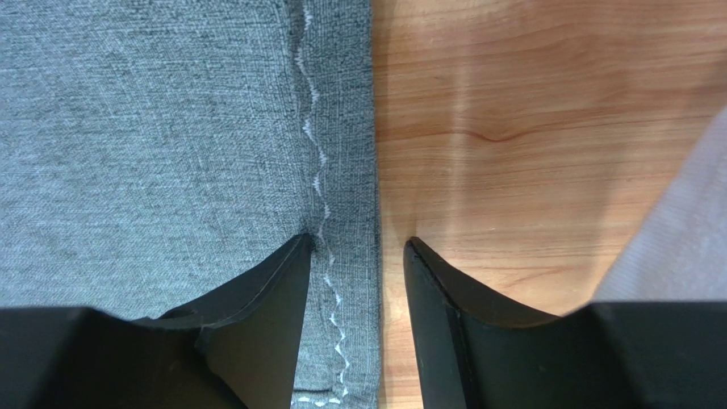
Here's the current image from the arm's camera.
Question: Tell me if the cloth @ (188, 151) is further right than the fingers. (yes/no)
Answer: no

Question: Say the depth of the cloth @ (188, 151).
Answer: Relative to the camera, the cloth @ (188, 151) sits at a depth of 0.134 m.

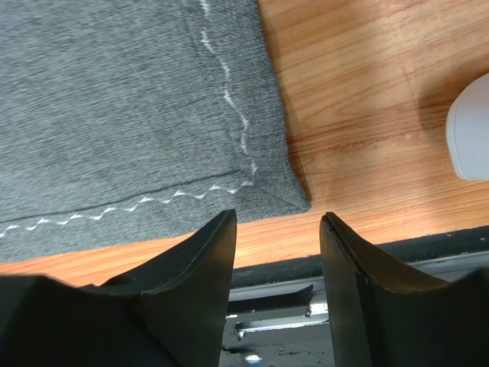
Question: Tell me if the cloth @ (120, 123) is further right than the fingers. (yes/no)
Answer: no

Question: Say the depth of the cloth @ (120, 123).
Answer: Relative to the camera, the cloth @ (120, 123) sits at a depth of 0.144 m.

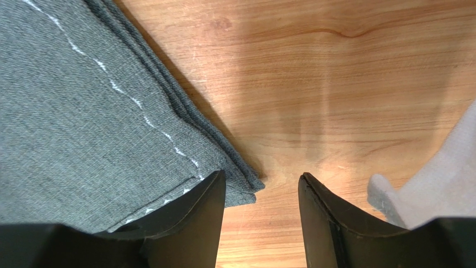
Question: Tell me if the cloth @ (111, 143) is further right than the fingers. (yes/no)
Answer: no

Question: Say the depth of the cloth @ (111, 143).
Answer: Relative to the camera, the cloth @ (111, 143) sits at a depth of 0.164 m.

